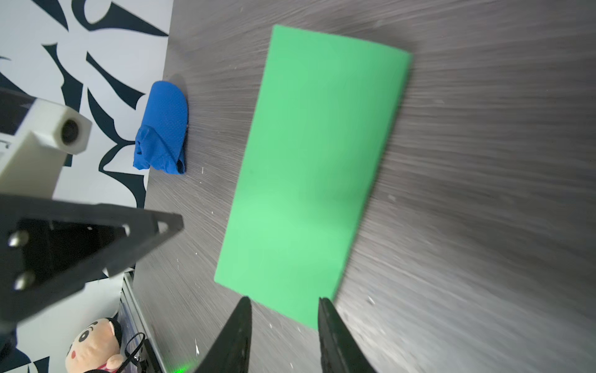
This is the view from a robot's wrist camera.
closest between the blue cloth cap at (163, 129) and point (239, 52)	point (239, 52)
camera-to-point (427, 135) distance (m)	0.134
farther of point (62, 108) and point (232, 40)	point (232, 40)
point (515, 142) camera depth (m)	0.109
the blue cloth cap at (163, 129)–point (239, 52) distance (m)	0.182
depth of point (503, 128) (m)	0.112
